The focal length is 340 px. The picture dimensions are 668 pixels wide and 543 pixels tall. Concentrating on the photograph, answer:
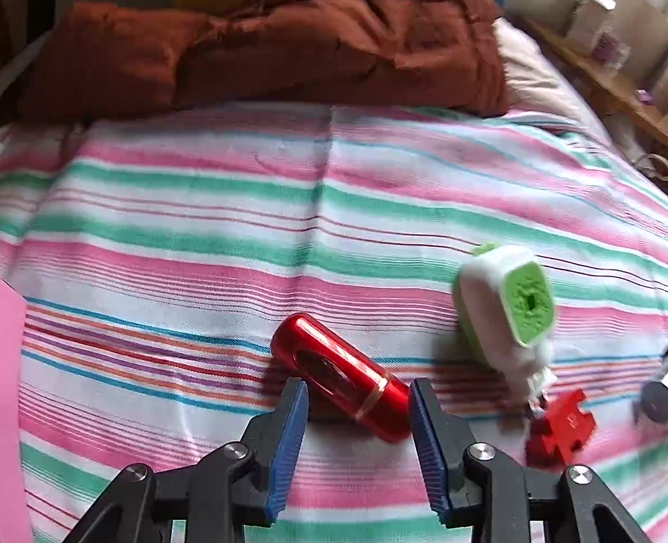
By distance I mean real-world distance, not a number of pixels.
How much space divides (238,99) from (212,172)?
8.1 centimetres

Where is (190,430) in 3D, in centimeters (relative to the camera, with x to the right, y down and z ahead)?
(-6.4, 6.7, 12.7)

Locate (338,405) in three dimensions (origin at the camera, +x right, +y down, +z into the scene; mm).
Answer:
(1, 55, 132)

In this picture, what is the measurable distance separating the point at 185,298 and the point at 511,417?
179 millimetres

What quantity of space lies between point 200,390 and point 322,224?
0.358 ft

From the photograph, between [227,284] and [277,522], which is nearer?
[277,522]

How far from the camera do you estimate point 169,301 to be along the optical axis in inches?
6.13

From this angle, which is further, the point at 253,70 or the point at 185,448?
the point at 253,70

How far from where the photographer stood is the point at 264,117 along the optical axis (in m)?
0.236

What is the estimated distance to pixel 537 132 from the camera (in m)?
0.294

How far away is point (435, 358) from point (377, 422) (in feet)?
0.169

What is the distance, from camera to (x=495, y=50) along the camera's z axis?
0.280 metres

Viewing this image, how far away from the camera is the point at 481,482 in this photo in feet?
0.209

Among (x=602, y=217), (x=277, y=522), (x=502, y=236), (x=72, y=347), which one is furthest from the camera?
(x=602, y=217)

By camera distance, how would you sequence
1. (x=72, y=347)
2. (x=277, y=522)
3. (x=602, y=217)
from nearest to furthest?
1. (x=277, y=522)
2. (x=72, y=347)
3. (x=602, y=217)

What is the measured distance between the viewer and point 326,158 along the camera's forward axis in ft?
0.715

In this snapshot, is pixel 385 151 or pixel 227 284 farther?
pixel 385 151

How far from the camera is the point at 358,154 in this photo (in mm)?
224

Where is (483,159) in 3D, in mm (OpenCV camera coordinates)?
(119, -93, 246)

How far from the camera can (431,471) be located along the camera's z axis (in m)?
0.075

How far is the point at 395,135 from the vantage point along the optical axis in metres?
0.241

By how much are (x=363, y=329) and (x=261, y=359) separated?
0.168 ft

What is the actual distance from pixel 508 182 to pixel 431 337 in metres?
0.157
